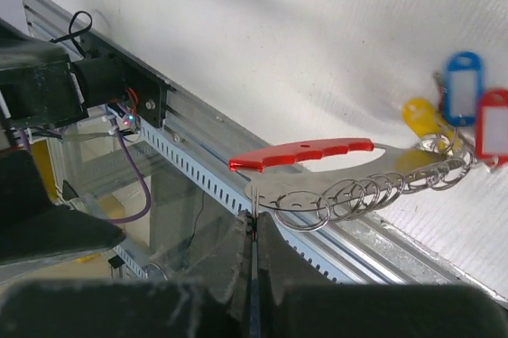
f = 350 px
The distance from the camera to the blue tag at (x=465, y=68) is 227 mm.
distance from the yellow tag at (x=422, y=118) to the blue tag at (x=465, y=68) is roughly 42 mm
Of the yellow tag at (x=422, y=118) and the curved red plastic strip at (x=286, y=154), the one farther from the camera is the yellow tag.
